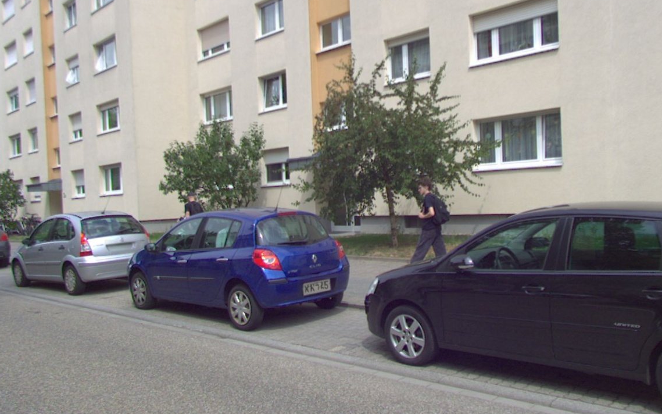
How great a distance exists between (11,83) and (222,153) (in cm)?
2285

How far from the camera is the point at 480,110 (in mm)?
15426

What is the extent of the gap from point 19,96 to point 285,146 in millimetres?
22510

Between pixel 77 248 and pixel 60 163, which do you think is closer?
pixel 77 248

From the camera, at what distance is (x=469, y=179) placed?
45.4 ft

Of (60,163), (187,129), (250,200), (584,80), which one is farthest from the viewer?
(60,163)

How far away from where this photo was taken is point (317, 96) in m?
20.4

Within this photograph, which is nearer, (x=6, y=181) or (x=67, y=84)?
(x=67, y=84)

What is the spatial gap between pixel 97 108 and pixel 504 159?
65.3 feet

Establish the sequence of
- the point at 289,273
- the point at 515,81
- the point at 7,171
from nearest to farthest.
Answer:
the point at 289,273 < the point at 515,81 < the point at 7,171

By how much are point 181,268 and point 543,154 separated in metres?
10.0

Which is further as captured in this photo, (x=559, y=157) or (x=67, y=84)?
(x=67, y=84)

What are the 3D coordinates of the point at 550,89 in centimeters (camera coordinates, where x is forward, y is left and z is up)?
(1403, -533, 278)

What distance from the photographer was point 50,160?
3248 centimetres

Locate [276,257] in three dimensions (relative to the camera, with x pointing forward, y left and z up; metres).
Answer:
(7.18, 0.67, -0.61)

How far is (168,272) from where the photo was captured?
27.3 feet

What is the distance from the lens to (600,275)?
423 centimetres

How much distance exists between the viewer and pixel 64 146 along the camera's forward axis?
1195 inches

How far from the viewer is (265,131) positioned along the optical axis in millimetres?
22095

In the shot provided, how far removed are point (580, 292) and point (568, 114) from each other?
10410 mm

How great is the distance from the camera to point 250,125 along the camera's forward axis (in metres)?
22.9

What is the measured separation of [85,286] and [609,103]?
11.7m

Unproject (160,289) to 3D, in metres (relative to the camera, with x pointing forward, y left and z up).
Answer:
(8.55, 2.49, -1.18)
